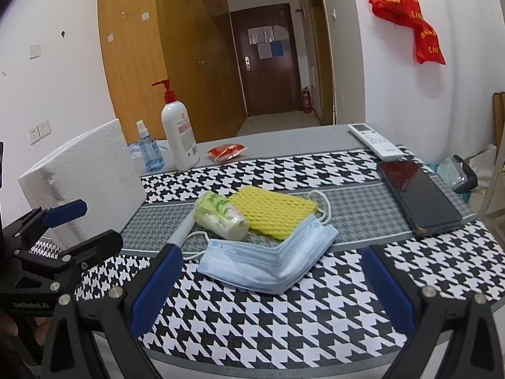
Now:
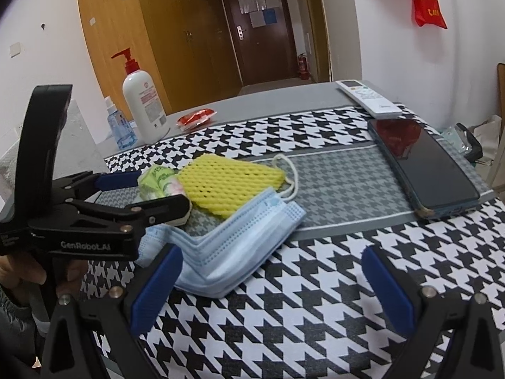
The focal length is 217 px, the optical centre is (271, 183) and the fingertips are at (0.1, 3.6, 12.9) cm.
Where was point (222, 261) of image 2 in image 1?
[288, 264]
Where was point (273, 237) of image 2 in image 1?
[319, 249]
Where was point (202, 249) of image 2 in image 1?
[280, 254]
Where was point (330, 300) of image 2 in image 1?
[360, 290]
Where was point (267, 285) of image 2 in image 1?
[315, 282]
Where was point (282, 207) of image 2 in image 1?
[322, 228]
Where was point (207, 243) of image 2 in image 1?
[281, 250]
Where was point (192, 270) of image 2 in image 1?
[263, 271]
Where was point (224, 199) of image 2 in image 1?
[275, 222]
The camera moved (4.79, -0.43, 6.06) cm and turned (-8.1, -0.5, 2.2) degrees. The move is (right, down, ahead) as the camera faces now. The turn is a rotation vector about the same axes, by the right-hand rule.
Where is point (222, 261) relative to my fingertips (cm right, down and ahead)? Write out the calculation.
Same point in image 1: (288, 264)
Lens distortion: small
Corrected for the turn = (288, 264) rotated by (8.1, 0.5, -2.2) degrees = (292, 230)
Parallax in x = 292 - 222 = 70 px
Pixels from centre = 292 - 271 = 21 px
Depth = (focal length × move right - pixels from centre × move ahead) / parallax = (217 × 4.79 - 21 × 6.06) / 70 = (1039.43 - 127.26) / 70 = 912.17 / 70 = 13.0 cm
Right of the camera ≈ -3.1 cm
Down from the camera ≈ 5.0 cm
From the fingertips = (right, down, depth) - fingertips = (-3.1, 5.0, 13.0) - (0.1, 3.6, 12.9) = (-3.2, 1.4, 0.1) cm
Is that point where the fingertips would close? maybe
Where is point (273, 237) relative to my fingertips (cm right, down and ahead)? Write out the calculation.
Same point in image 1: (319, 249)
Lens distortion: too large to triangulate
Depth by eye ≈ 14.2 cm
Right of the camera = (x - centre x) × depth / focal length = (273 - 271) × 14.2 / 217 = 0.1 cm
Down from the camera = (y - centre y) × depth / focal length = (237 - 183) × 14.2 / 217 = 3.5 cm
From the fingertips = (right, down, depth) - fingertips = (0.1, 3.5, 14.2) - (0.1, 3.6, 12.9) = (0.0, -0.1, 1.3) cm
Is that point where the fingertips would close? maybe
